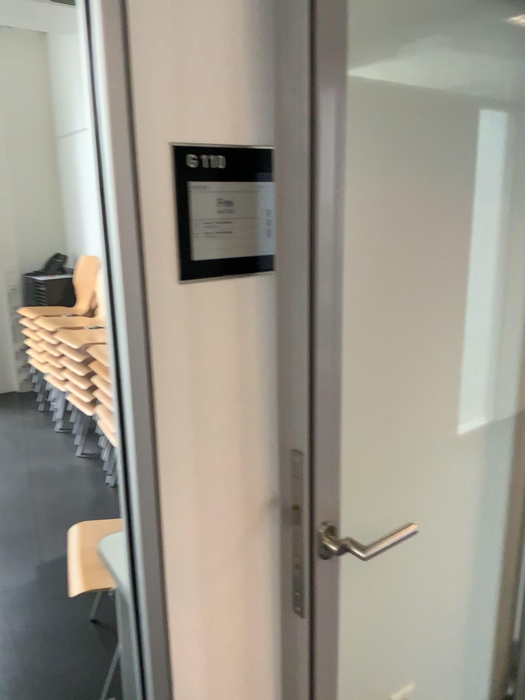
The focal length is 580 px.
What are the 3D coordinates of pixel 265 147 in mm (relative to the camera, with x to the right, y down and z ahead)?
(6, -330, 986)

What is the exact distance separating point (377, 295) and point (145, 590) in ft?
2.38

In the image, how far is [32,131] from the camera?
7.61ft

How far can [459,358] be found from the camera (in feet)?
4.65

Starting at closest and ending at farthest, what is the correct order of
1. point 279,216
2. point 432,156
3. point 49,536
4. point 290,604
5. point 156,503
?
point 279,216 < point 156,503 < point 290,604 < point 432,156 < point 49,536

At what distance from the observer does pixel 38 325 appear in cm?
243

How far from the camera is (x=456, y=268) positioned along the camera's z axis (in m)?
1.34

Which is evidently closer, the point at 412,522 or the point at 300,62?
the point at 300,62

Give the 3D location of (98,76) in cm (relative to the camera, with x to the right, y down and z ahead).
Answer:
(-23, -38, 83)

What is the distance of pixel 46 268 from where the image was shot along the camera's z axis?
7.81ft

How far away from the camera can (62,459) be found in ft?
8.46

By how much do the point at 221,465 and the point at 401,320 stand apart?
512mm

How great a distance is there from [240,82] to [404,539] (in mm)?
905

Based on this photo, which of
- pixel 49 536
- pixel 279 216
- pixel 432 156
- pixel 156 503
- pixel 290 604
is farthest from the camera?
pixel 49 536

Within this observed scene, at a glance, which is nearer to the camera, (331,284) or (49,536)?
(331,284)

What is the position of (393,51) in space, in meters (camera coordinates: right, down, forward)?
(0.25, -0.56, 1.12)

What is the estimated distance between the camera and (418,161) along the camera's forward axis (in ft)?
3.99

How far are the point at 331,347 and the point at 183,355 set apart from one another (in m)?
0.25

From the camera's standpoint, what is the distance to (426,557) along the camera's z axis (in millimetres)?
1504

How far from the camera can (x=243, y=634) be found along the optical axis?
1185mm

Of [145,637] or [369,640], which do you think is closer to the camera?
[145,637]

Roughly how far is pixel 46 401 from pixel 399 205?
72.0 inches

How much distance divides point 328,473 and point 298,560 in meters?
0.20
